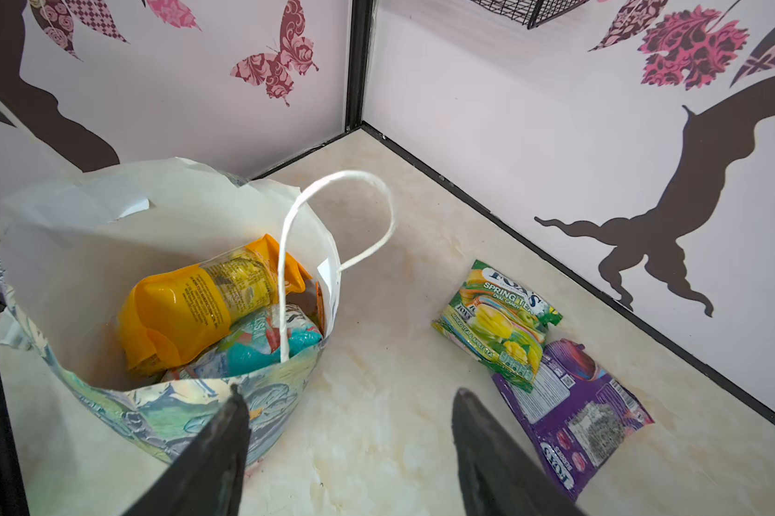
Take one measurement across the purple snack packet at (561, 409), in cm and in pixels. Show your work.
Real span ≈ 12.7 cm
Opposite edges: (531, 440), (602, 369)
Span in pixels = √((602 − 531)² + (440 − 369)²) = 100 px
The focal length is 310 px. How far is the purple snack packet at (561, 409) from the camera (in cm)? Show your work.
Distance from the camera = focal length × real span / span in pixels = 310 × 12.7 / 100 = 39.4 cm
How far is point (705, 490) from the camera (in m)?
0.357
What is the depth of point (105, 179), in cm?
24.3
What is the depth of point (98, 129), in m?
0.450
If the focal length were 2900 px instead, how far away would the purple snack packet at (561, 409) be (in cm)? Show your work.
Distance from the camera = focal length × real span / span in pixels = 2900 × 12.7 / 100 = 368.3 cm
